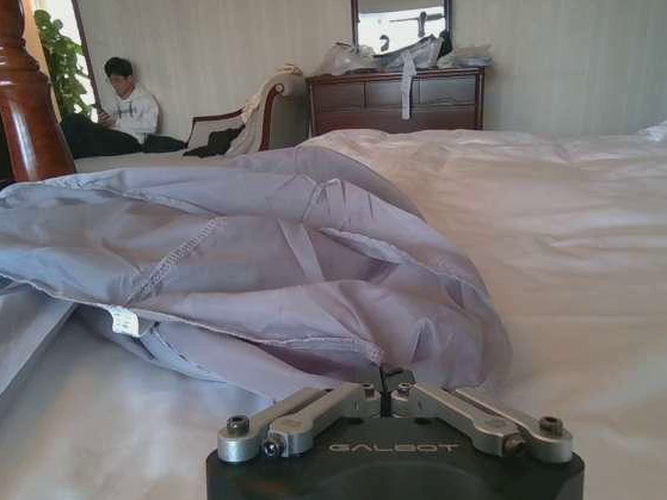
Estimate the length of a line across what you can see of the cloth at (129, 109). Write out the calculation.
Physical size ≈ 45.0 cm
Opposite edges: (113, 93), (153, 133)
Size in pixels = sqrt((153 - 113)^2 + (133 - 93)^2) = 57 px
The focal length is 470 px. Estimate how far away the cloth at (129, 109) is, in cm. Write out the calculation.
Distance from the camera = focal length * physical size / size in pixels = 470 * 45.0 / 57 = 371.1 cm
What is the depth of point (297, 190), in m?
0.422
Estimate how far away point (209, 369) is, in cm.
26.8
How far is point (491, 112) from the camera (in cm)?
341.7
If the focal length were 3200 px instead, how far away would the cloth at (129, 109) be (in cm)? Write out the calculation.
Distance from the camera = focal length * physical size / size in pixels = 3200 * 45.0 / 57 = 2526.3 cm
